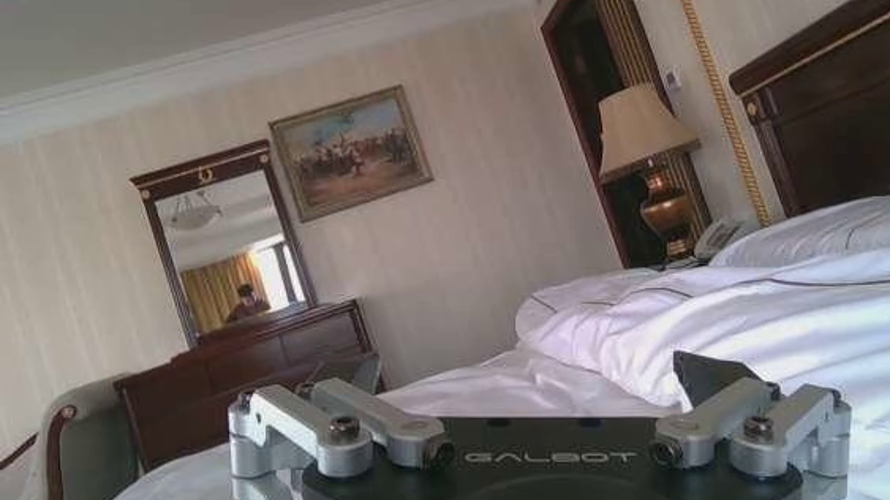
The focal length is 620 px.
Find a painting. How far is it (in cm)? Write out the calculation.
Position in the image: (353, 152)
Opposite edges: (286, 173), (415, 130)
Apparent size = √((415 - 286)² + (173 - 130)²) = 136 px
Real size ≈ 76.6 cm
Depth = focal length × real size / apparent size = 620 × 76.6 / 136 = 349.2 cm
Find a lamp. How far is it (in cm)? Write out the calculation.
Position in the image: (641, 130)
Opposite edges: (648, 84), (651, 226)
Apparent size = √((651 - 648)² + (226 - 84)²) = 142 px
Real size ≈ 57.2 cm
Depth = focal length × real size / apparent size = 620 × 57.2 / 142 = 249.7 cm
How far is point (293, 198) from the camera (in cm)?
347.6
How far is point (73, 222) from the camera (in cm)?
326.0
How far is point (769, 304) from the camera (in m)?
0.658
